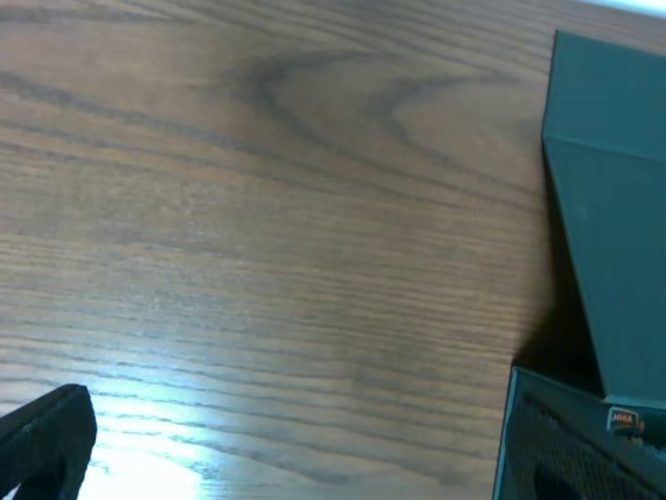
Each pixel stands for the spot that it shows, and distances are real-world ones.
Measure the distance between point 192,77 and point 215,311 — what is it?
0.494ft

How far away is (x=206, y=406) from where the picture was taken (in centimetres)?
28.1

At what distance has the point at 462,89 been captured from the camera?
1.054 ft

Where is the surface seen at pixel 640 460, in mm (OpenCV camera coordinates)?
(44, 30, 67)

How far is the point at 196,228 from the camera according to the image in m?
0.281

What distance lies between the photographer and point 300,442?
0.965 feet

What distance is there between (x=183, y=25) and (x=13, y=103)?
115mm

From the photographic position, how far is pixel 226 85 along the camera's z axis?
286 mm

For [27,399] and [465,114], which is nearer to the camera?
[27,399]

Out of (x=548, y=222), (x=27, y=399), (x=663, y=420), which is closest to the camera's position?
(x=27, y=399)

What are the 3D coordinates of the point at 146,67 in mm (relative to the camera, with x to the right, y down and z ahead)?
(-118, -115, 275)

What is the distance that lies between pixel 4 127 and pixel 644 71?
1.459 ft

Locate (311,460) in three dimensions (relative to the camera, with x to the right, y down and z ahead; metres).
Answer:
(-0.015, 0.139, 0.296)

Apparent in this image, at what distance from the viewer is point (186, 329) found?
27.9 cm

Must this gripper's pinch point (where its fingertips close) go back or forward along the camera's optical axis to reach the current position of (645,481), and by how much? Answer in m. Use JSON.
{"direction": "back", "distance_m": 0.032}

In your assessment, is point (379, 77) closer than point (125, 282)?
No

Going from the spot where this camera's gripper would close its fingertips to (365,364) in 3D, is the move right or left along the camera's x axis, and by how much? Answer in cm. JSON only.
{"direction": "right", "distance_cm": 3.0}

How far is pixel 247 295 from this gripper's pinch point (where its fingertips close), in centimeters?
19.8

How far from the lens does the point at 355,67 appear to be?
305mm

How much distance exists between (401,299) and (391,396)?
66mm

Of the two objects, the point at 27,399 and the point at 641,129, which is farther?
the point at 641,129

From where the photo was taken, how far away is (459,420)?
0.319 metres

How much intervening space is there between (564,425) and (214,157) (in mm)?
251

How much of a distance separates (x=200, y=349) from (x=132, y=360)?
4.2 cm

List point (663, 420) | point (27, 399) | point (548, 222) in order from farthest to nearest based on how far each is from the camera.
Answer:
point (548, 222), point (663, 420), point (27, 399)

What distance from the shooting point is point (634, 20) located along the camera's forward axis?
0.352 m

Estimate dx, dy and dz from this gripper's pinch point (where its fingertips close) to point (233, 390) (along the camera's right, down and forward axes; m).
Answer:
(-0.056, 0.057, 0.190)
